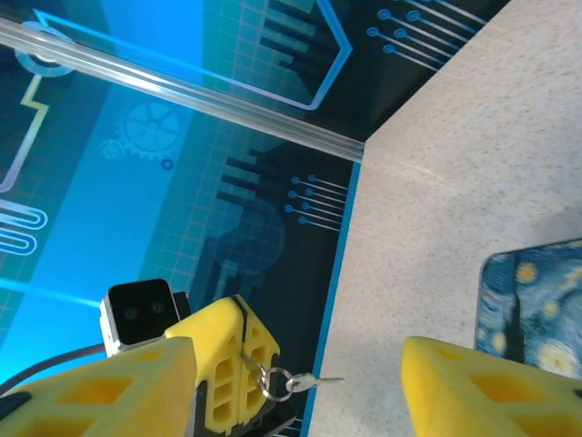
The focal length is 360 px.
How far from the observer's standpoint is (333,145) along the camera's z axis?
88.8cm

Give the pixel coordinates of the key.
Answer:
[315,381]

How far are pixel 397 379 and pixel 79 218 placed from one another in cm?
67.7

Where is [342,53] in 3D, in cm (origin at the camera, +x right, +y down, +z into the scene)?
(9.0, -30.2, 63.3)

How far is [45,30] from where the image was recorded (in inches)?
30.11

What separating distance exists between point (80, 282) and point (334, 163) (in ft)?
2.061

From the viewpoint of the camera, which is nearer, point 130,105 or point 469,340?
point 469,340

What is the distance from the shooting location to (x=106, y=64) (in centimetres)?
80.1

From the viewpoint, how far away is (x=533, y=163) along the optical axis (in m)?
0.338

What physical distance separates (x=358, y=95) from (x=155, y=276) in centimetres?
56.7

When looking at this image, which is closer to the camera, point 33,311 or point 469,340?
point 469,340

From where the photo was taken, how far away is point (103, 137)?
2.567 ft

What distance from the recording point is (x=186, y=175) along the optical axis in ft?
2.666

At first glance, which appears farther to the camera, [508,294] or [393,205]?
[393,205]

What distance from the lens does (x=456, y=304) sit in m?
0.385

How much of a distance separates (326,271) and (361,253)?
0.591ft

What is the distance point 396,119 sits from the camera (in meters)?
0.700

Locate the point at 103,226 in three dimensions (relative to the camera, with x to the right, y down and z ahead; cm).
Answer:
(-39.8, 0.8, 74.5)
